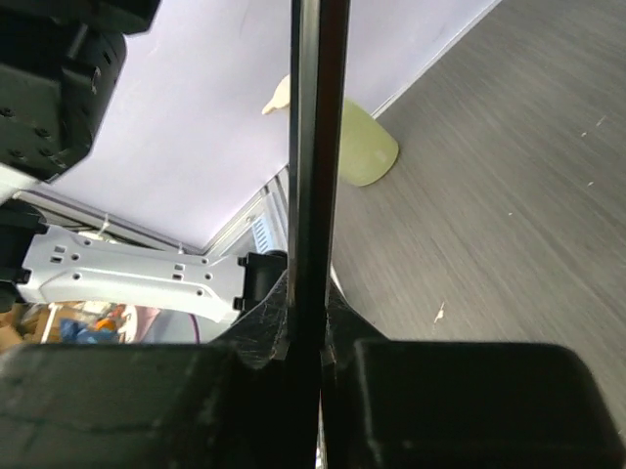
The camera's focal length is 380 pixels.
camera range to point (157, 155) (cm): 61.2
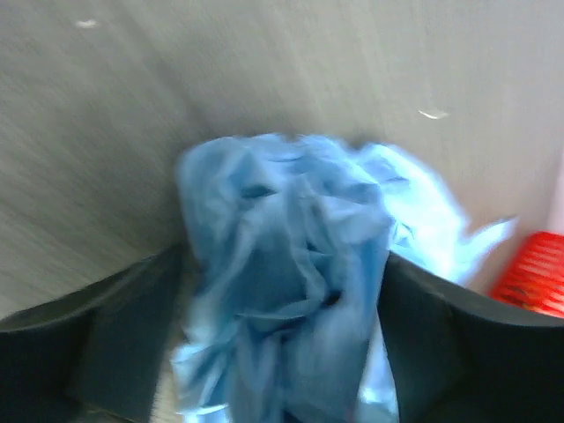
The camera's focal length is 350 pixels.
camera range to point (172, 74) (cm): 12.5
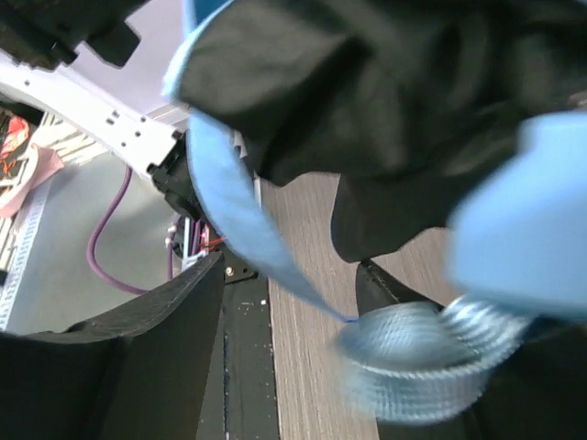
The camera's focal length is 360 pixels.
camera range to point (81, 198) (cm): 66.7
